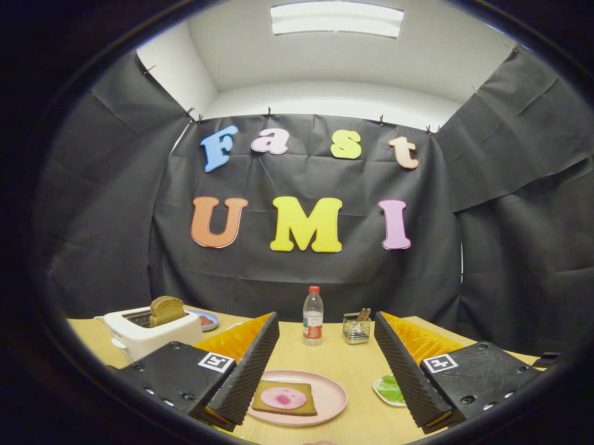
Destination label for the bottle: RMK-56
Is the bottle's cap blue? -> No, the cap is red.
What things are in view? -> A toaster with bread, a bottle, a small holder with utensils, plates with food, colourful letters on black cloth, and a gripper are in view.
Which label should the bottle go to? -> The bottle should go to RMK-56.
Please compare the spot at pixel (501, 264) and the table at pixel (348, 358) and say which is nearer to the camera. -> table at pixel (348, 358)
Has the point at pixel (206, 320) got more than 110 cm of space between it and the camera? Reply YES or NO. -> NO
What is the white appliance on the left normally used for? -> Toasting bread.
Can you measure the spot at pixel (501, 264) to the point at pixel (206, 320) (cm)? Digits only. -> 131.9
